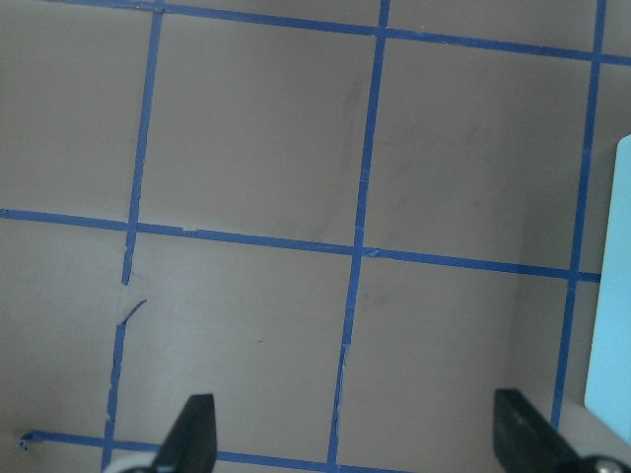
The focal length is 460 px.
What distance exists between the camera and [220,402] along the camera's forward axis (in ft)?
1.63

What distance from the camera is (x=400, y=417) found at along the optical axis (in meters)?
0.50

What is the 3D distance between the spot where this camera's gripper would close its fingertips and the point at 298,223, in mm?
344

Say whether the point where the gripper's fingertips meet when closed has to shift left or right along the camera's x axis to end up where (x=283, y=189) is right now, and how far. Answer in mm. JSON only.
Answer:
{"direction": "left", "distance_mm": 52}

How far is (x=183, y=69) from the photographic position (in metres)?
0.49

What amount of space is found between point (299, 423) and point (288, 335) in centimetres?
9.7

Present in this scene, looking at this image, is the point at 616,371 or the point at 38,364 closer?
the point at 616,371

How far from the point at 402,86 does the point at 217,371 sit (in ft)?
1.21

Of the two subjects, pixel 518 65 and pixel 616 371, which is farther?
pixel 518 65

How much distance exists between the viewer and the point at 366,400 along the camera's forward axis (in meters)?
0.50

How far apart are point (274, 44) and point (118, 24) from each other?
0.558 feet

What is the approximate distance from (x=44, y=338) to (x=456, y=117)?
509mm

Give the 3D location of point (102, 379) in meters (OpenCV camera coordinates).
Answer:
(-0.239, 0.160, 0.496)

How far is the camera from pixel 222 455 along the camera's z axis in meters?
0.50

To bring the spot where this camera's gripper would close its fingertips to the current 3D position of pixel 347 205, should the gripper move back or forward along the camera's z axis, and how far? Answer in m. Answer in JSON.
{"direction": "forward", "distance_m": 0.335}

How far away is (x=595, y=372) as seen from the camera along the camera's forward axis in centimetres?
48.4

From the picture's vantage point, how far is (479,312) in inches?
19.58

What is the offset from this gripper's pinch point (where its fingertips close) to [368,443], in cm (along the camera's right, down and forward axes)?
(4.0, 17.1, 33.9)

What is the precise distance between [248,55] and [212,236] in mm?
200

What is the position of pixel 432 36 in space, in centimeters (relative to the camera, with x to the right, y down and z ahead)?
(12.0, -21.3, 49.3)

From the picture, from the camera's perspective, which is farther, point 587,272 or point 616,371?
point 587,272

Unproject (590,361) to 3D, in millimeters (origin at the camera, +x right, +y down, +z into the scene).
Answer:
(295, 140, 498)

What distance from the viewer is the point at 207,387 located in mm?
497

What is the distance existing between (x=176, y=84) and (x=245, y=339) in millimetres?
286

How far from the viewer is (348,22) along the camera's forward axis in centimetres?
49.2
